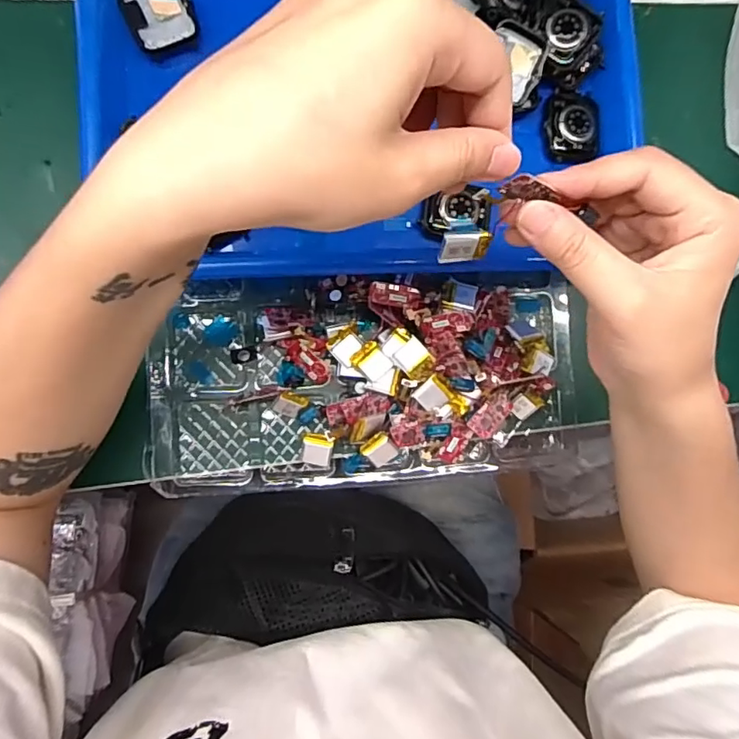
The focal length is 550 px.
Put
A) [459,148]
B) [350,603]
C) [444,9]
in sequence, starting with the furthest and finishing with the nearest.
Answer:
1. [350,603]
2. [459,148]
3. [444,9]

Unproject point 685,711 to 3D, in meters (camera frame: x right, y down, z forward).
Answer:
(0.151, 0.163, 0.264)

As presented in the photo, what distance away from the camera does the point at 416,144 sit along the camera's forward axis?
0.17 meters

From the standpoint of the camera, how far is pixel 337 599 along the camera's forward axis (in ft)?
1.29

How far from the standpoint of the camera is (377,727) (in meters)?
0.28

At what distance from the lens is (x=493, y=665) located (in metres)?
0.34

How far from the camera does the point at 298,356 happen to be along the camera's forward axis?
0.33 meters

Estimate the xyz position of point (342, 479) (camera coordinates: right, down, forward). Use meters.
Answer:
(-0.016, 0.066, 0.331)

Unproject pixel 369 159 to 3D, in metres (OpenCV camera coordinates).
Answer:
(0.000, -0.060, 0.158)

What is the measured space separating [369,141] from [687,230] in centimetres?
14.1

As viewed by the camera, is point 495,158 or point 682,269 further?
point 682,269

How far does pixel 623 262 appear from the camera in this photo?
0.22 metres

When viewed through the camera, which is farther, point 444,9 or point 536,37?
point 536,37

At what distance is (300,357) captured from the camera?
1.080 ft

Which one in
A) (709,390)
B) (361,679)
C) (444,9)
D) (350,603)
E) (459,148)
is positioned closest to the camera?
(444,9)

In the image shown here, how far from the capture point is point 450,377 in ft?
1.08

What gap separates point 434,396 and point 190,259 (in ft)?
0.58

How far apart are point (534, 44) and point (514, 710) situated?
1.263 ft

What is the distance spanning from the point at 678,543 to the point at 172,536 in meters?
0.42

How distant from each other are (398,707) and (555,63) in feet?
1.25

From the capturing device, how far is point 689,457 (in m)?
0.27

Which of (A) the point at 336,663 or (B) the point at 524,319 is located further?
(B) the point at 524,319

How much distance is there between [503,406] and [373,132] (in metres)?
0.21
